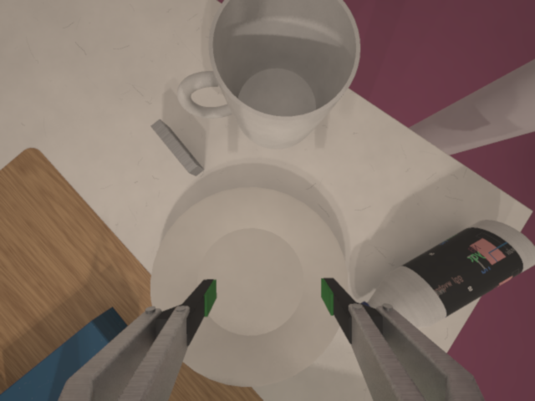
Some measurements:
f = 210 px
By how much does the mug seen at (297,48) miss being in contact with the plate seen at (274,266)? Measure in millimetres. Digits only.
42

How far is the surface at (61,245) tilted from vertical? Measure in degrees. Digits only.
90

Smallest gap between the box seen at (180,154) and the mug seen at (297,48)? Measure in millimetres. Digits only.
28

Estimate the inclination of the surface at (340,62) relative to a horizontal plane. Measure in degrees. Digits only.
87

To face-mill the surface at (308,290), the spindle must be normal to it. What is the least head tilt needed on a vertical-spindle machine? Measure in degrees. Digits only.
23

